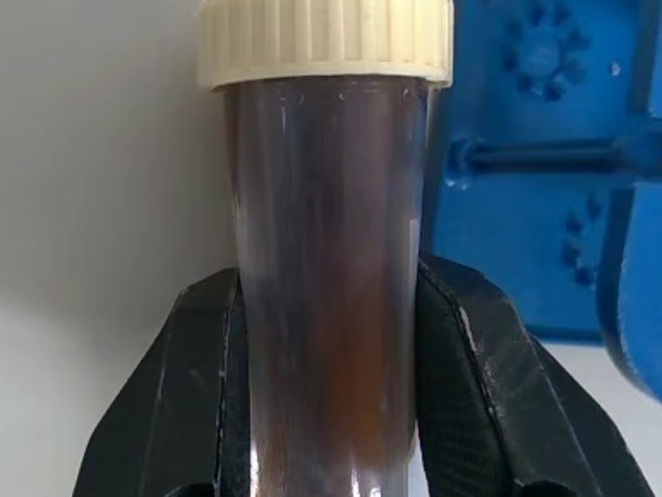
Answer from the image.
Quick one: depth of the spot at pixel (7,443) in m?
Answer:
I'd estimate 0.099 m.
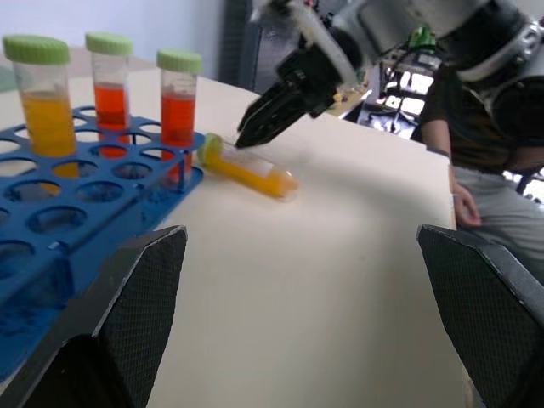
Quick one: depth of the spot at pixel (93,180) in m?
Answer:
I'd estimate 0.226 m.
